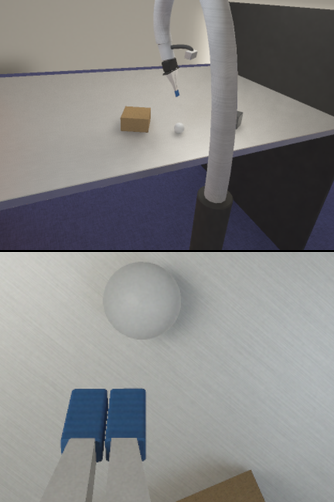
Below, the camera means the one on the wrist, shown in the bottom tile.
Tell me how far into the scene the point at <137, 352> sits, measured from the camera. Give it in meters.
About 0.287 m from the camera.
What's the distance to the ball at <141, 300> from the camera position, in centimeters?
I'd estimate 24.2 cm.
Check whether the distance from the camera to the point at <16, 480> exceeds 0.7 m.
no
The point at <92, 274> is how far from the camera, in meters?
Looks like 0.278 m.
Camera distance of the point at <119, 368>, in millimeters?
Somewhere near 290 mm.
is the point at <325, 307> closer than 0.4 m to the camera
yes
